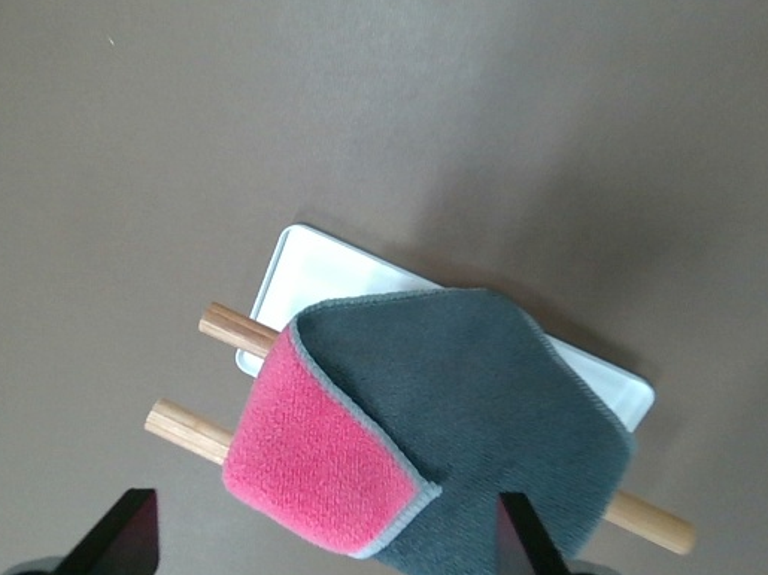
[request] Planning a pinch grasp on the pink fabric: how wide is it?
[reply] approximately 0.08 m
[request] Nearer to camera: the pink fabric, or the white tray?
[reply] the pink fabric
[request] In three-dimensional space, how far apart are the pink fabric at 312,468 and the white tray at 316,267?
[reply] approximately 0.15 m
